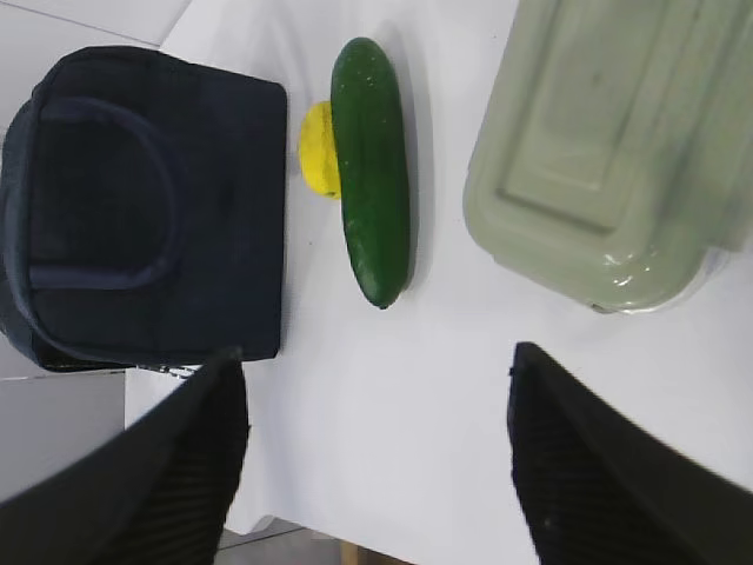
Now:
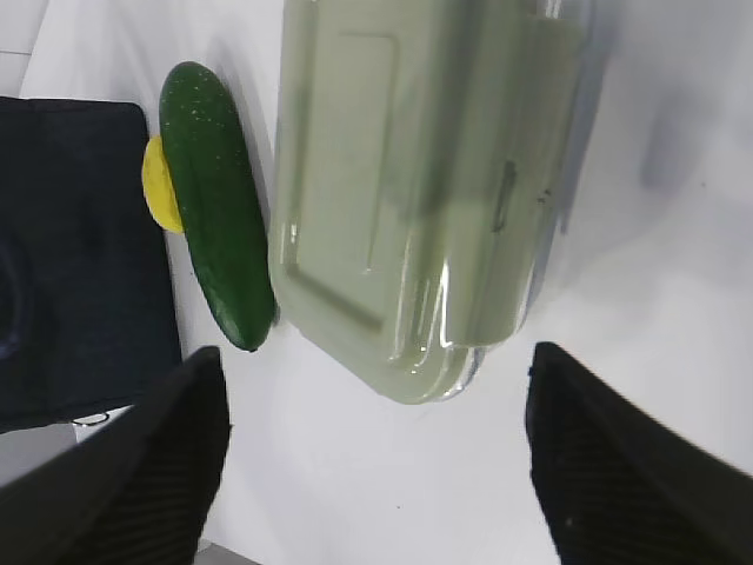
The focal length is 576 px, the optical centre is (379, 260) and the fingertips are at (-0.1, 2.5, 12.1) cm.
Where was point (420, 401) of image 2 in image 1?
[643, 306]
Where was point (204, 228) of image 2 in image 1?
[362, 184]
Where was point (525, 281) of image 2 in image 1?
out of view
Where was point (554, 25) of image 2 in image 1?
out of view
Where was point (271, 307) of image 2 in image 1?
[404, 271]
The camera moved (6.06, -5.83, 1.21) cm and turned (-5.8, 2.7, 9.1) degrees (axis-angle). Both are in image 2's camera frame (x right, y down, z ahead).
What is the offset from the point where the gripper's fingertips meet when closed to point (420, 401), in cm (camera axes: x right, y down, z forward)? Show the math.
In image 1: (643, 306)
Lens distortion: small
Corrected for the turn = (643, 306) rotated by (5.8, -2.7, -9.1) degrees = (610, 208)
Parallax in y = 208 - 401 = -193 px
Pixels from centre = 208 - 260 = -52 px
Depth = (focal length * move down - pixels from centre * move ahead) / parallax = (576 * (-5.83) - (-52) * 1.21) / (-193) = (-3358.08 - (-62.92)) / (-193) = -3295.16 / (-193) = 17.1 cm
Right of the camera = (x - centre x) * depth / focal length = (420 - 379) * 17.1 / 576 = 1.2 cm
Down from the camera = (y - centre y) * depth / focal length = (401 - 260) * 17.1 / 576 = 4.2 cm
Offset = (right, down, depth) - fingertips = (1.2, 4.2, 17.1) - (-0.1, 2.5, 12.1) = (1.3, 1.7, 5.0) cm
Between the fingers? no
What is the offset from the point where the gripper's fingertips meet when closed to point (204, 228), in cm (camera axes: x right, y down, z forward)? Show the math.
In image 1: (362, 184)
Lens distortion: small
Corrected for the turn = (362, 184) rotated by (5.8, -2.7, -9.1) degrees = (318, 130)
Parallax in x = 318 - 204 = 114 px
Pixels from centre = 318 - 379 = -61 px
Depth = (focal length * move right - pixels from centre * move ahead) / parallax = (576 * 6.06 - (-61) * 1.21) / 114 = (3490.56 - (-73.81)) / 114 = 3564.37 / 114 = 31.3 cm
Right of the camera = (x - centre x) * depth / focal length = (204 - 379) * 31.3 / 576 = -9.5 cm
Down from the camera = (y - centre y) * depth / focal length = (228 - 260) * 31.3 / 576 = -1.7 cm
Offset = (right, down, depth) - fingertips = (-9.5, -1.7, 31.3) - (-0.1, 2.5, 12.1) = (-9.4, -4.2, 19.2) cm
Between the fingers? no
